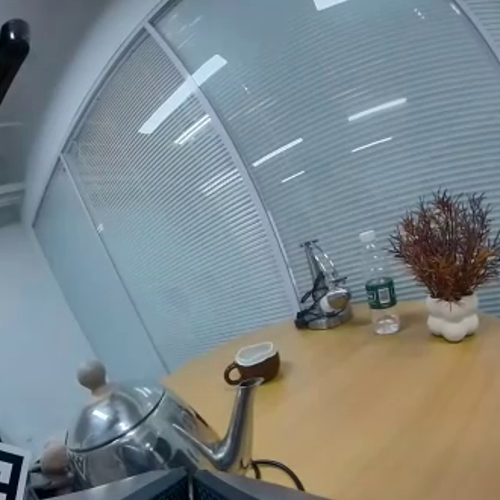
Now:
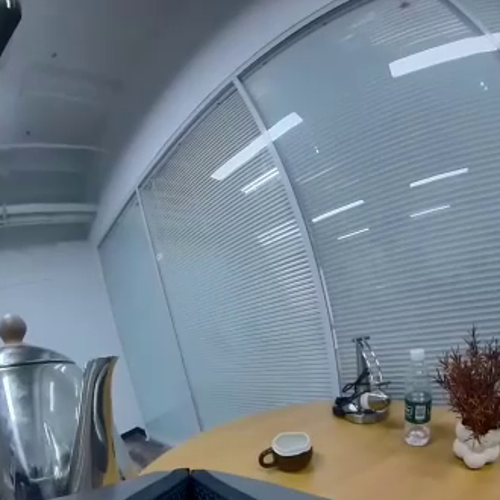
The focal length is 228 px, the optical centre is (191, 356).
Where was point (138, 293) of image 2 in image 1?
[82, 261]
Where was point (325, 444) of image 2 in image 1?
[291, 353]
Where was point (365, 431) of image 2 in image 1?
[332, 333]
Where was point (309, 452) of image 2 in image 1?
[275, 358]
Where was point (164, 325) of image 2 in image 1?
[114, 287]
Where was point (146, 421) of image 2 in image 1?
hidden
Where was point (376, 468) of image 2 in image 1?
[350, 360]
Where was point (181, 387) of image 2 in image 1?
[145, 347]
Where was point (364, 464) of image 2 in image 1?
[337, 359]
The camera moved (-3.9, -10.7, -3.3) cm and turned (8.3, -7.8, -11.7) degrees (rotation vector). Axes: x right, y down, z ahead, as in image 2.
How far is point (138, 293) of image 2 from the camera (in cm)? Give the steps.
Same point in image 1: (82, 261)
Lens distortion: too large to triangulate
Depth ≈ 196.6 cm
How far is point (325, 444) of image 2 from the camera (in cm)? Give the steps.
Same point in image 1: (291, 353)
Lens distortion: too large to triangulate
Depth ≈ 53.8 cm
